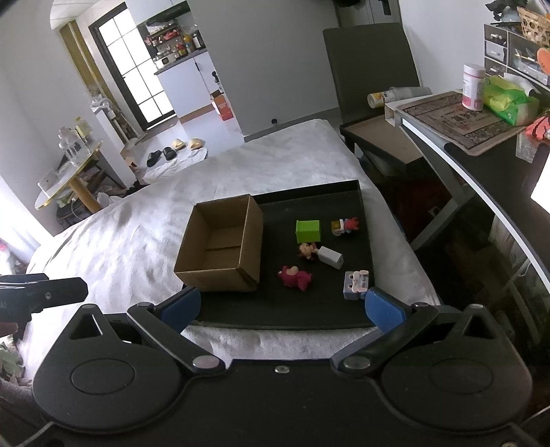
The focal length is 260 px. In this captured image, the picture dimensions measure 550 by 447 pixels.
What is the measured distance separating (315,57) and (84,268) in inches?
69.05

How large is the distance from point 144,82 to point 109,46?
745 millimetres

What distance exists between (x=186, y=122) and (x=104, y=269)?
224.3 cm

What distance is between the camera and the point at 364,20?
1.245 meters

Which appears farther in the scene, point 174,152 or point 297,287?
point 174,152

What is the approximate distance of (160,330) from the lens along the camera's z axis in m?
0.069

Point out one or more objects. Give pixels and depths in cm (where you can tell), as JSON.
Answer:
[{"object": "white charger", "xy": [331, 257], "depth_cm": 44.5}, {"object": "desk", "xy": [504, 172]}, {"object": "green block", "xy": [308, 230], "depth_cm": 48.1}, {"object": "empty open cardboard box", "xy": [220, 251], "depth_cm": 54.5}, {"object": "black tray", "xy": [303, 309], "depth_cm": 42.9}, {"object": "grey-blue block toy", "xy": [356, 284], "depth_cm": 39.4}]

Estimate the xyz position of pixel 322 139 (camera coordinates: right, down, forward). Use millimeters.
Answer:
(122, -273, 742)

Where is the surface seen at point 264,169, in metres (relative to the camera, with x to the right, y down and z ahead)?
(-0.051, -0.175, 0.736)

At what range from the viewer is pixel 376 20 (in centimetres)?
112.2

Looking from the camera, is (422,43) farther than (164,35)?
No

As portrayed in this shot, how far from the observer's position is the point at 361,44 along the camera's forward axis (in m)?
0.734

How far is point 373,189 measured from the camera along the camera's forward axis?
556 mm

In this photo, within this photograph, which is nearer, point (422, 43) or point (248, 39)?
point (422, 43)

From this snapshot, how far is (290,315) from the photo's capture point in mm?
430

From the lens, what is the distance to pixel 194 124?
2.348 m

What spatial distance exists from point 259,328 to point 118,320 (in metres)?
0.388

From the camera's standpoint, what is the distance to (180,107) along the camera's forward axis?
2.387 metres
